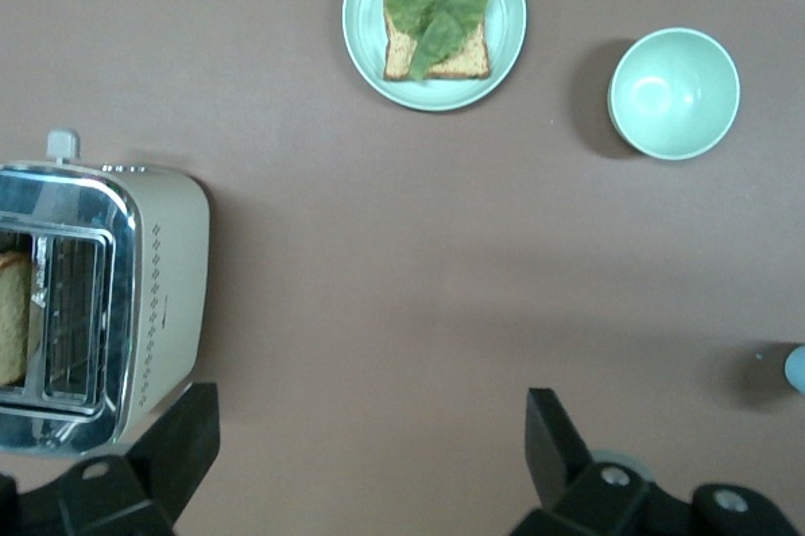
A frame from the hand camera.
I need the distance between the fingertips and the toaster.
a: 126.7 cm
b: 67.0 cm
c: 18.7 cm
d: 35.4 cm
d
